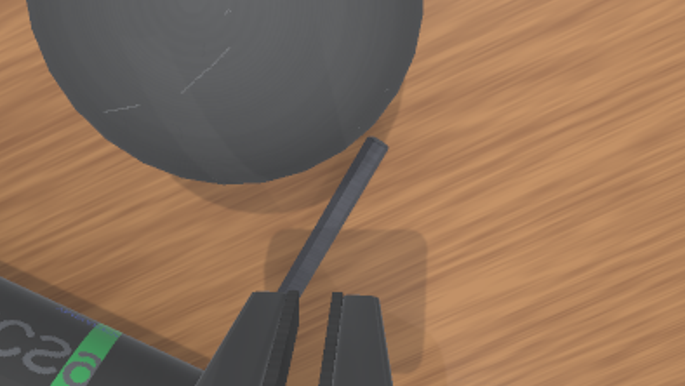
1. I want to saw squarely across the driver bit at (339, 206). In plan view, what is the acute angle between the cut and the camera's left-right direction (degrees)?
29 degrees
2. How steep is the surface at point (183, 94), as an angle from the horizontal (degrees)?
23 degrees
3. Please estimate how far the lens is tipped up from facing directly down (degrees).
18 degrees
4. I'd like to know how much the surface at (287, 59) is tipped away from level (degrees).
23 degrees
